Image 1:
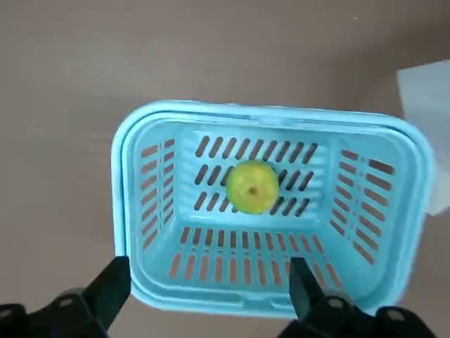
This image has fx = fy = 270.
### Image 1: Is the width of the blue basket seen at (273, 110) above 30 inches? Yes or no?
no

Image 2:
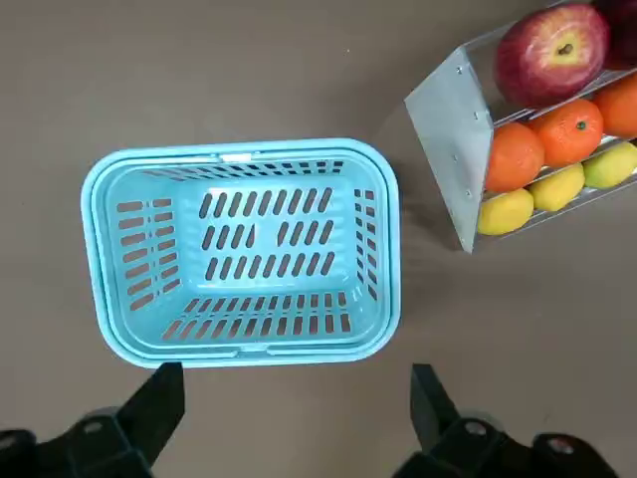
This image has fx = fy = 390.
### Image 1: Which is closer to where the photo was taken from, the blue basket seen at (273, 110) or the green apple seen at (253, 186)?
Going with the blue basket.

